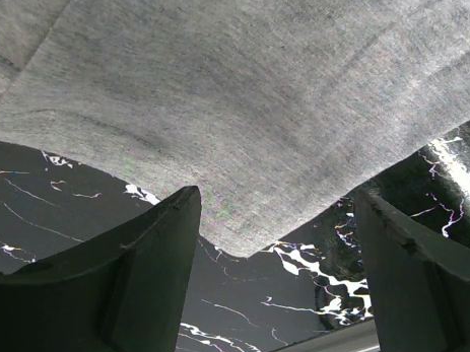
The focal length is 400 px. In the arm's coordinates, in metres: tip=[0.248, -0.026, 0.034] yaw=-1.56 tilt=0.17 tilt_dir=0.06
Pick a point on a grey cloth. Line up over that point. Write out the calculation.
Grey cloth: pixel (259, 53)
Spot straight below the gripper: (278, 153)
Gap right in the image ≈ -0.007 m
Gap up in the image ≈ 0.047 m
Image right, in the arm's axes = (cos(yaw), sin(yaw)) = (cos(-1.56), sin(-1.56)) = (0.011, -1.000)
Image up, in the arm's axes = (-sin(yaw), cos(yaw)) = (1.000, 0.011)
Move = gap right × image right + gap up × image up = -0.007 × (0.011, -1.000) + 0.047 × (1.000, 0.011) = (0.047, 0.008) m
New position = tip + move = (0.248, -0.026) + (0.047, 0.008) = (0.295, -0.018) m
Length of the move = √(0.047² + 0.008²) = 0.048 m
Lined up to begin with (within 0.02 m)? 0.048 ≥ 0.02, so no
